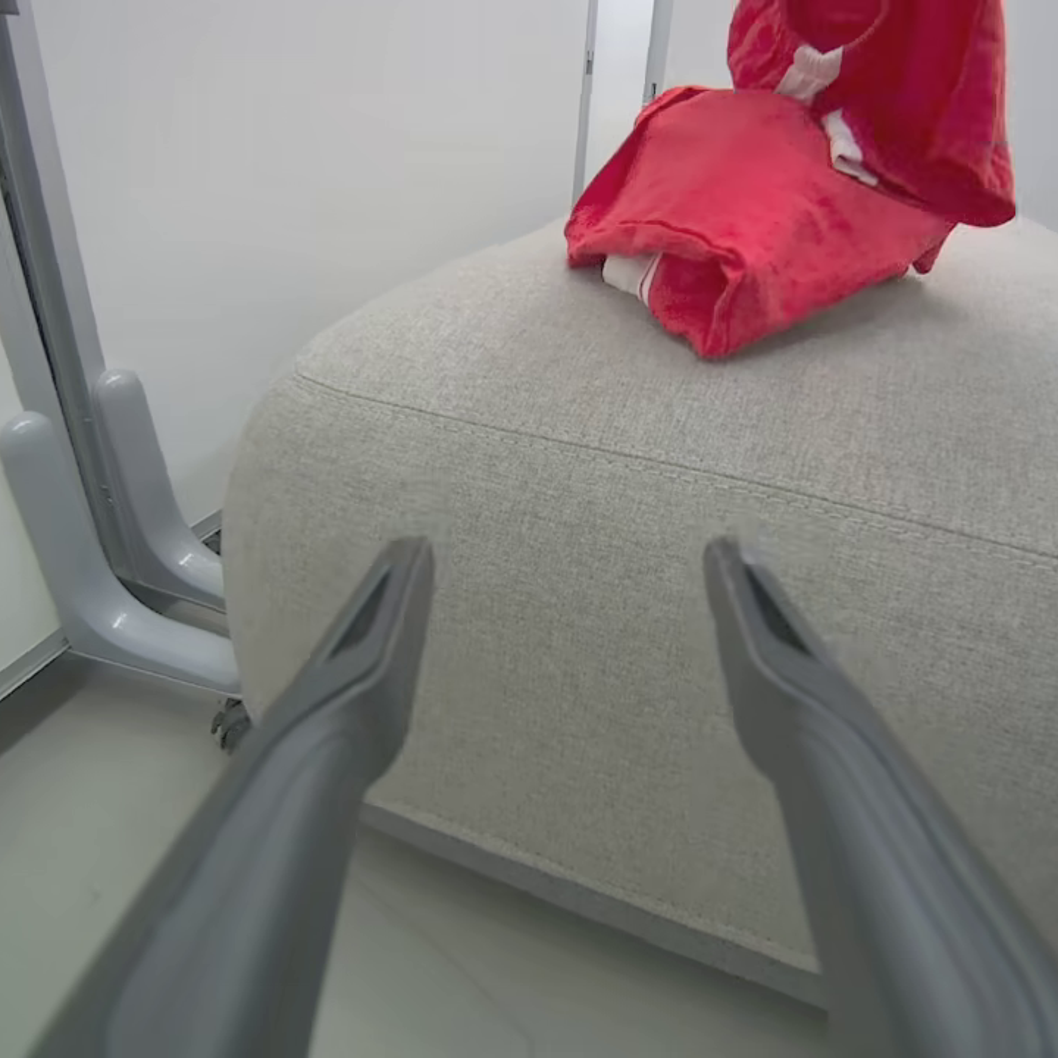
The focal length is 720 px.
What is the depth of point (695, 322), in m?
0.30
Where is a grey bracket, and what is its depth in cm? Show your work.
Position in the image: (177, 567)
Opposite edges: (94, 384), (189, 600)
Size in pixels = sqrt((189 - 94)^2 + (600 - 384)^2) = 236 px
True size: about 18.7 cm
Depth = focal length * true size / size in pixels = 720 * 18.7 / 236 = 57.1 cm
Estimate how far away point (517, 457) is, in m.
0.28
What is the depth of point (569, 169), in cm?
134.5
